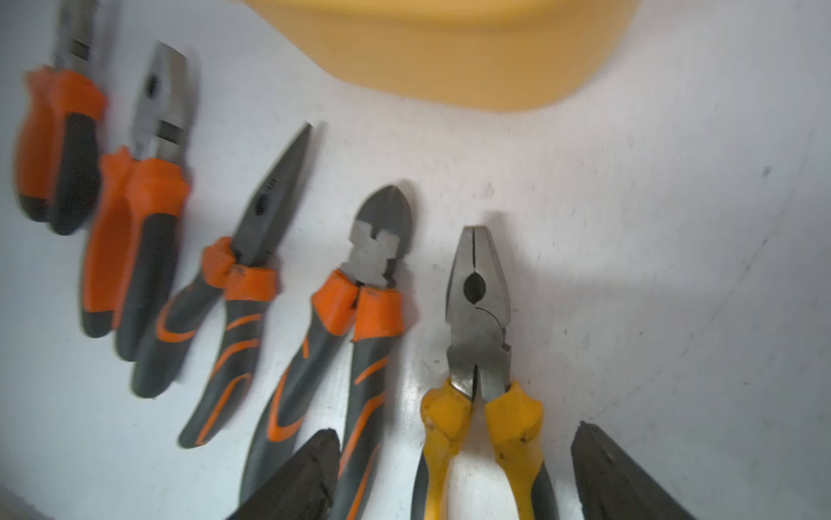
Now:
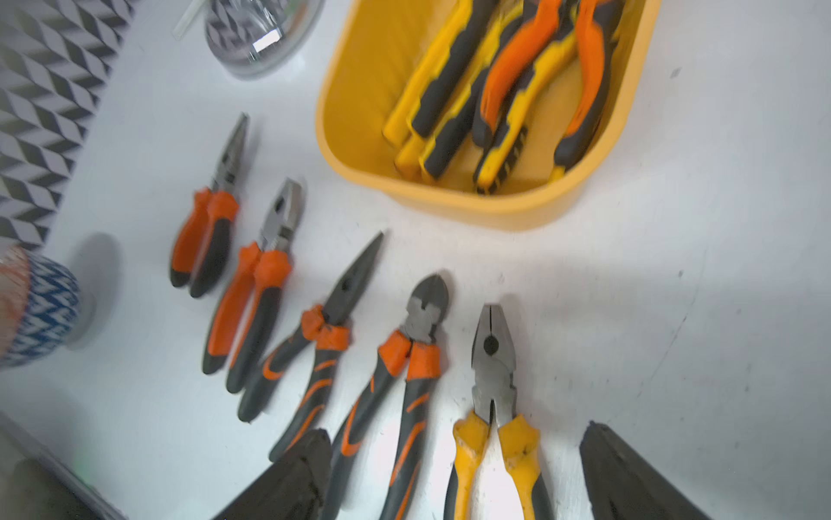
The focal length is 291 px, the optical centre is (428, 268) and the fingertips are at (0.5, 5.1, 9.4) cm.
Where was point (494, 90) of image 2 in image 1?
out of view
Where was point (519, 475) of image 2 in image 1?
[514, 469]
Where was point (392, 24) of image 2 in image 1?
out of view
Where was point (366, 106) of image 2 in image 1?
out of view
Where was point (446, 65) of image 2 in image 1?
out of view
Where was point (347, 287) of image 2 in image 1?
[263, 210]
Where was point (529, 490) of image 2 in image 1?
[527, 488]
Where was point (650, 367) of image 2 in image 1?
[705, 313]
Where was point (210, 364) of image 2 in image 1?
[94, 324]
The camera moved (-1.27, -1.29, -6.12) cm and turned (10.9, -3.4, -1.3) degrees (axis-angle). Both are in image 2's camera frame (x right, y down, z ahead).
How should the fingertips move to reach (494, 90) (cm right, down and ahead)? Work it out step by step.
In image 1: out of view, so can't triangulate
Estimated depth ≈ 17.5 cm
Right of the camera ≈ 3.9 cm
Down from the camera ≈ -10.0 cm
From the fingertips = (right, down, depth) − fingertips = (3.9, -10.0, 17.5) − (0.5, 5.1, 9.4) = (3.4, -15.1, 8.1) cm
Is that point where the fingertips would close? no
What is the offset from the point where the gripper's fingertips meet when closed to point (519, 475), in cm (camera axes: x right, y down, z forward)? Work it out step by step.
In image 1: (514, 469)
Lens distortion: small
Without the rotation = (514, 469) rotated by (-10.9, 3.4, 1.3) degrees = (544, 573)
Disparity in y = 573 − 475 = 98 px
Pixels from centre = 573 − 268 = 305 px
Depth = (focal length × move down − pixels from centre × move ahead) ÷ disparity = (291 × (-1.29) − 305 × (-6.12)) ÷ 98 = (-375.39 − (-1866.6)) ÷ 98 = 1491.21 ÷ 98 = 15.2 cm
Right of the camera ≈ 4.8 cm
Down from the camera ≈ 10.1 cm
From the fingertips = (right, down, depth) − fingertips = (4.8, 10.1, 15.2) − (0.5, 5.1, 9.4) = (4.3, 5.0, 5.8) cm
Is that point where the fingertips would close? no
